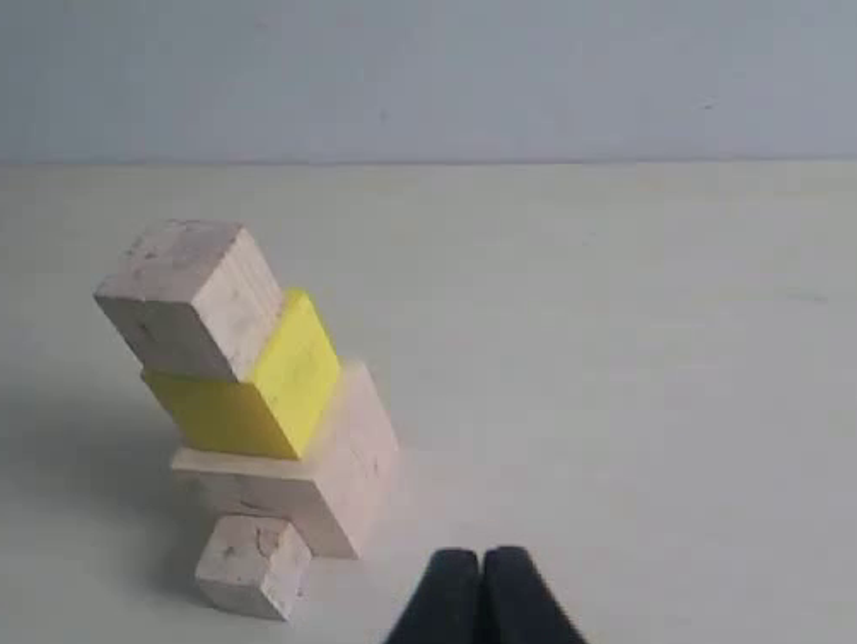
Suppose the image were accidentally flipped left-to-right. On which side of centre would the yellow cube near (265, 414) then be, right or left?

right

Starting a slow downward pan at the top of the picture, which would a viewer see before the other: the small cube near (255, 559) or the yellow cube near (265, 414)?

the yellow cube

